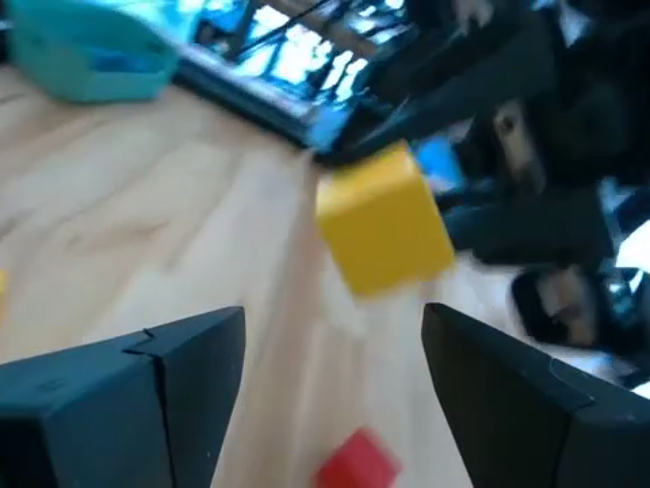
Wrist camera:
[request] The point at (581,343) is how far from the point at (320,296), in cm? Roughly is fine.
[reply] 21cm
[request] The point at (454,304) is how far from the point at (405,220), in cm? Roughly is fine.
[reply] 38cm
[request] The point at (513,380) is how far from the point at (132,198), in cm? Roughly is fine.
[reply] 33cm
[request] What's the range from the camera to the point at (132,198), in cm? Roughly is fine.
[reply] 34cm
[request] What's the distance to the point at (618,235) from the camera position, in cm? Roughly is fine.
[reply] 16cm
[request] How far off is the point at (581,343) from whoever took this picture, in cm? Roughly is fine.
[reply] 19cm
